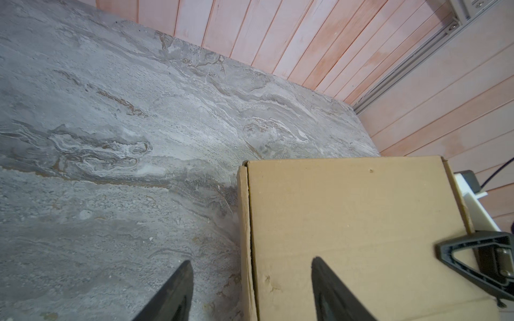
required lateral move for the box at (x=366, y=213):
right
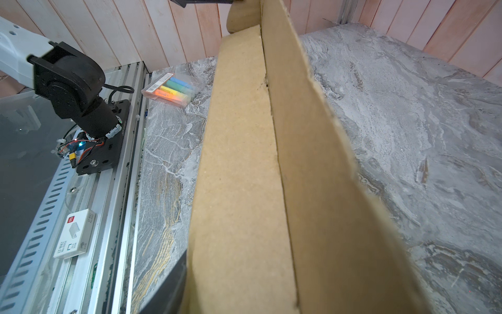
required lateral move for the box at (x=79, y=223):
left
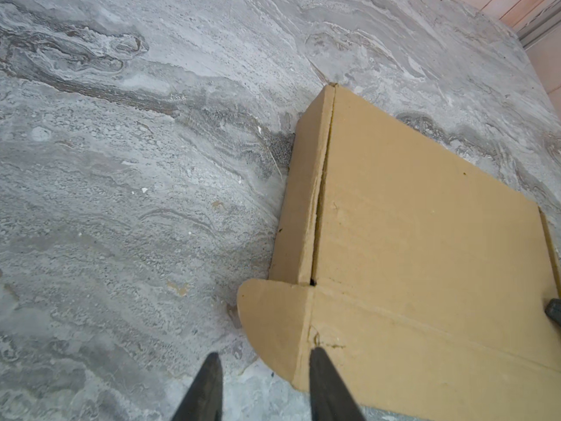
required lateral move for the cardboard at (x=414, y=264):
right
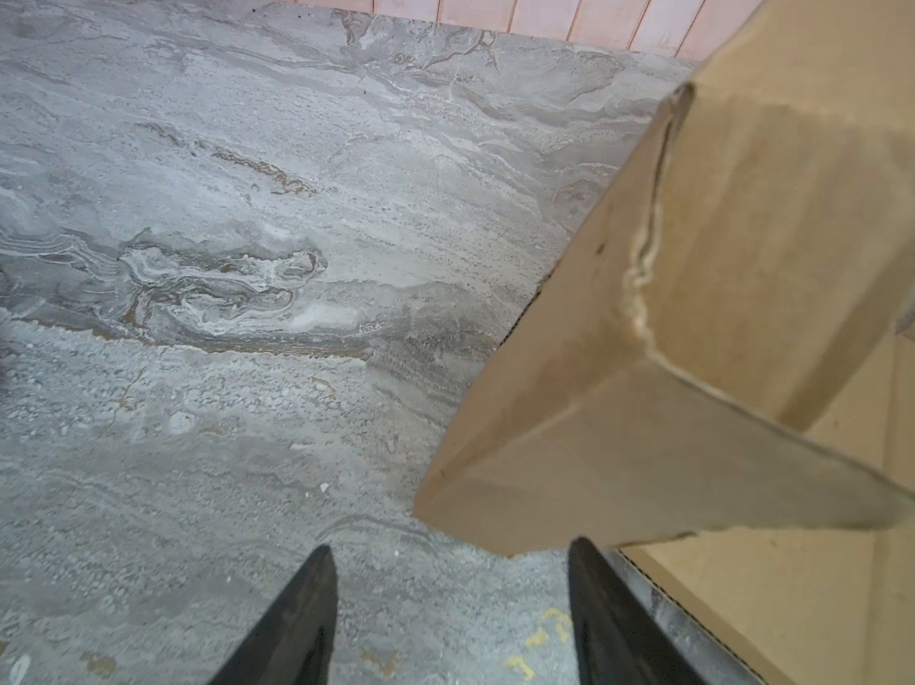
required lateral move for the cardboard at (x=829, y=606):
right
